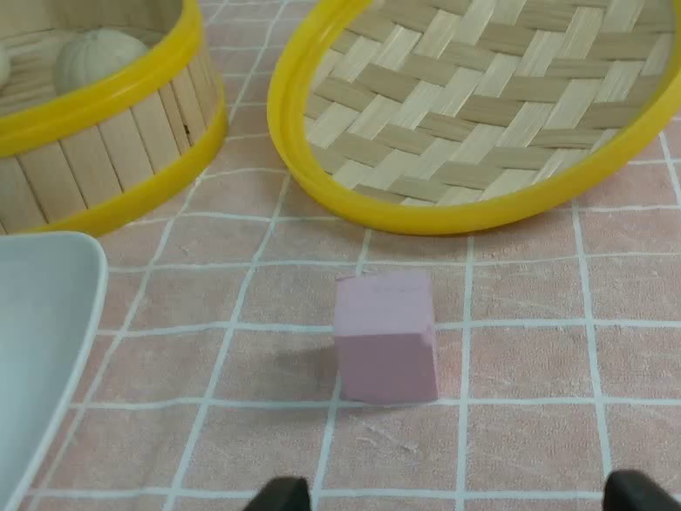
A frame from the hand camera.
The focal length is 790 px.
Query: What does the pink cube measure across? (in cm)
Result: 3.4 cm
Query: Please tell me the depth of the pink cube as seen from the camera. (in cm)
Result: 28.0 cm
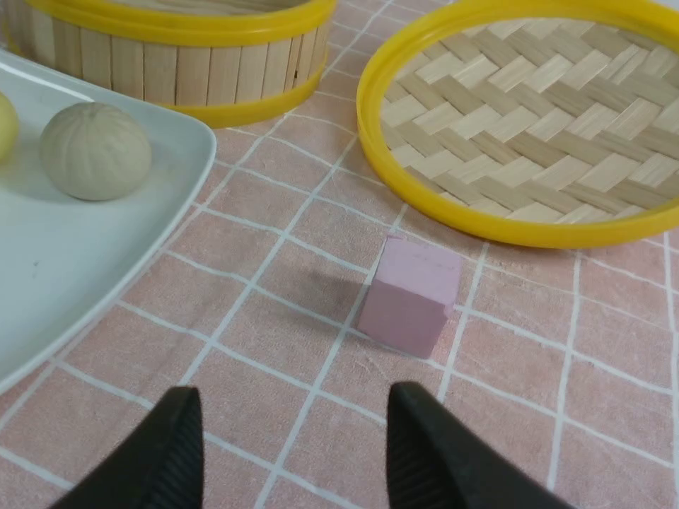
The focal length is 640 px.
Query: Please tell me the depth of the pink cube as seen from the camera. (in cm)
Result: 26.6 cm
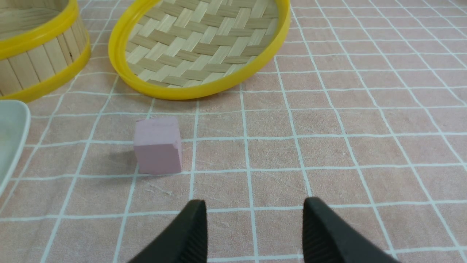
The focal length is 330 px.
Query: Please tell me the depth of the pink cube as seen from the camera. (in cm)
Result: 26.5 cm
